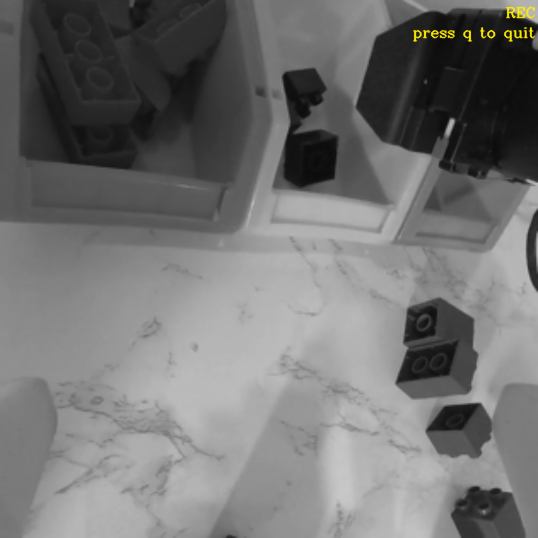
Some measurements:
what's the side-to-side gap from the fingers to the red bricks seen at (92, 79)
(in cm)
9.2 to the left
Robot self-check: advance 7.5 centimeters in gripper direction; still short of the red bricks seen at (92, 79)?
Yes.
